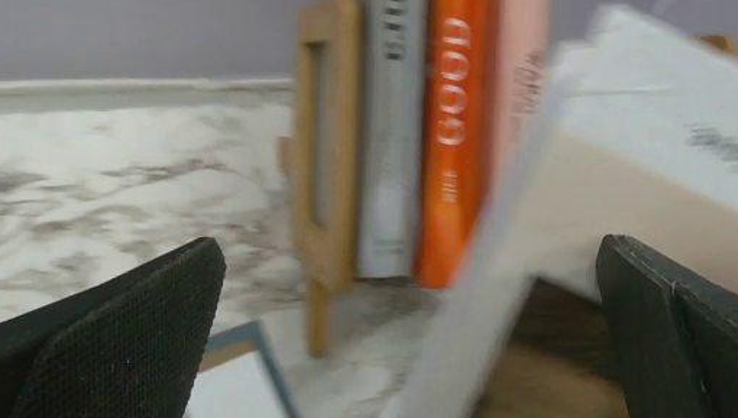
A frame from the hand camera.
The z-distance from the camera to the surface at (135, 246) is 21.1 inches.
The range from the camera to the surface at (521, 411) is 6.3 inches.
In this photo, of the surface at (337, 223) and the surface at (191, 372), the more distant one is the surface at (337, 223).
